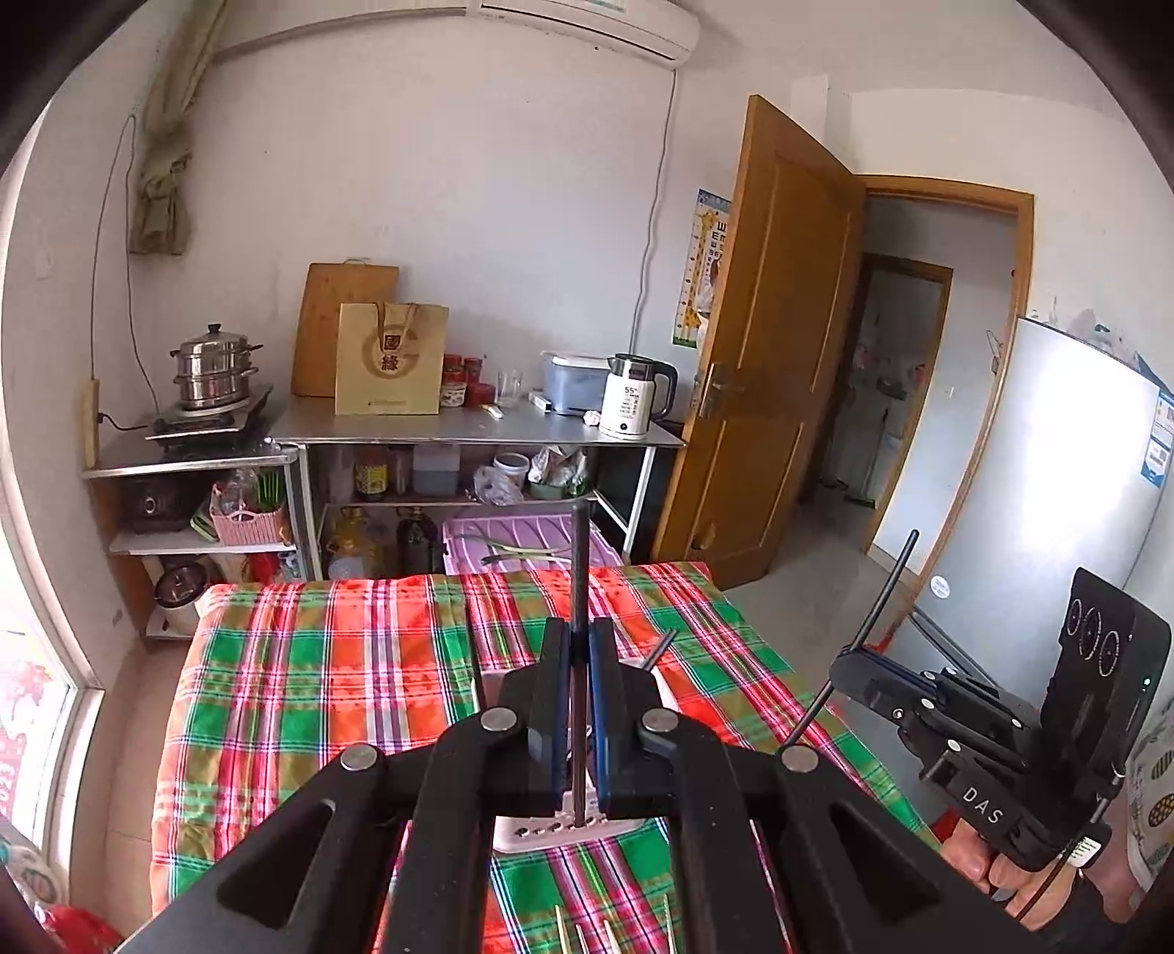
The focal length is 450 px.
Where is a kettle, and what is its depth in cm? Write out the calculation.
Location: (629, 392)
Opposite edges: (633, 437), (645, 357)
Size in the image = sqrt((645 - 633)^2 + (437 - 357)^2) = 81 px
Physical size ≈ 23.7 cm
Distance from the camera = focal length * physical size / size in the image = 450 * 23.7 / 81 = 131.7 cm
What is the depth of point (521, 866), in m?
0.290
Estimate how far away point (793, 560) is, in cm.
239.3
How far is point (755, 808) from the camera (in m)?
0.064
